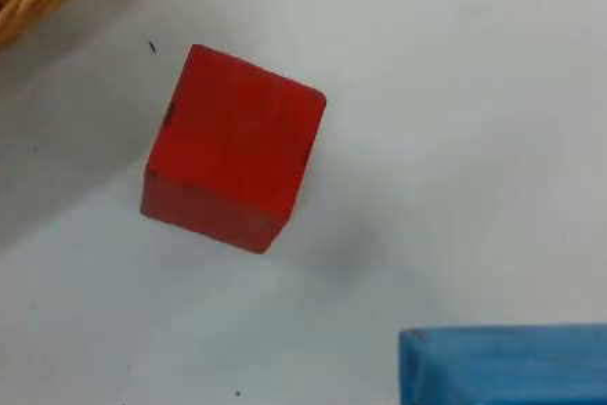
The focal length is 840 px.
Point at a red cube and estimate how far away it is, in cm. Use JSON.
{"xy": [241, 125], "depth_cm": 28.0}
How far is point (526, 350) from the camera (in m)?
0.112
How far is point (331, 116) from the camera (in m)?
0.345
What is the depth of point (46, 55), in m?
0.325
